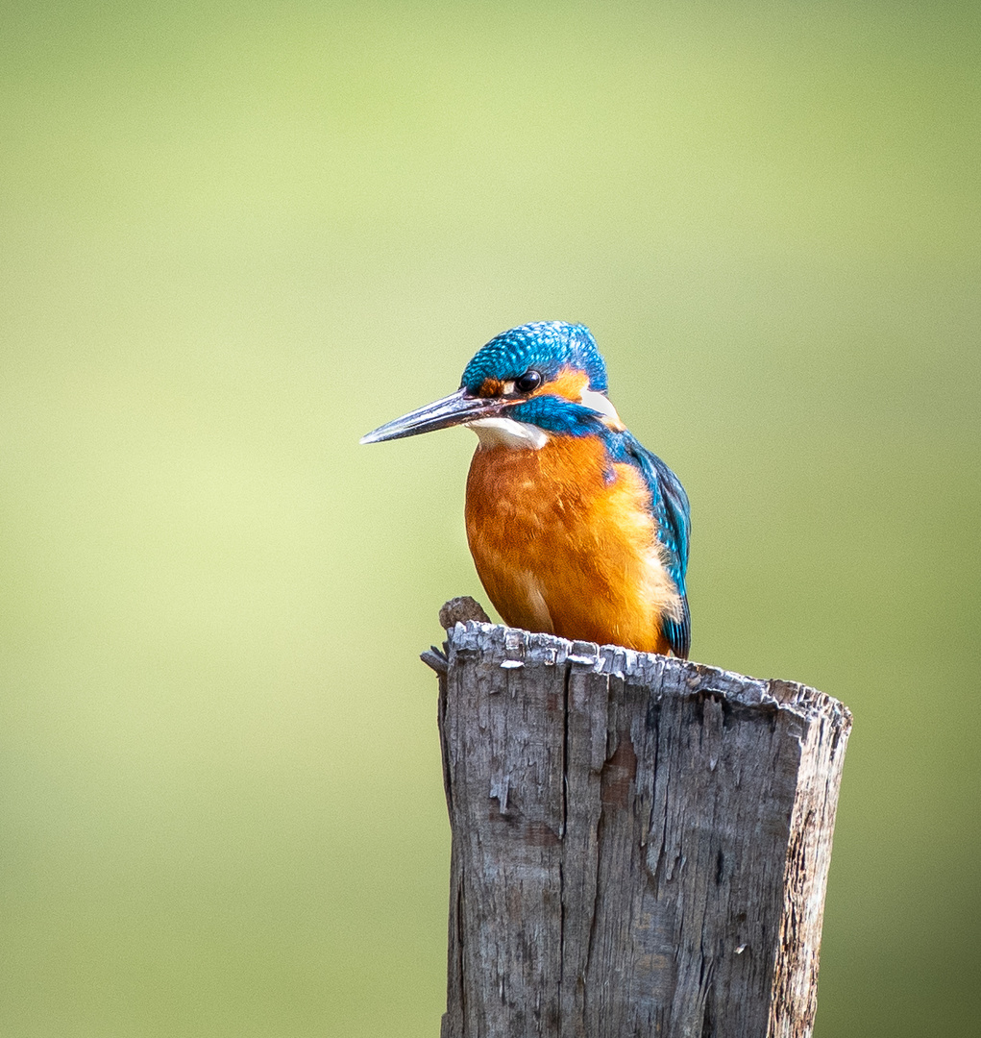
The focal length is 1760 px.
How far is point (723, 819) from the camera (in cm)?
42.2
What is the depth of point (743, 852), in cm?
42.1
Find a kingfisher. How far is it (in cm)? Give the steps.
Pixel: (564, 495)
Opposite edges: (486, 346), (648, 651)
Span in the image = sqrt((648 - 486)^2 + (651 - 346)^2) = 345 px
Real span: about 10.5 cm
Depth = focal length * real span / span in the image = 1760 * 10.5 / 345 = 53.6 cm
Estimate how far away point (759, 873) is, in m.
0.421
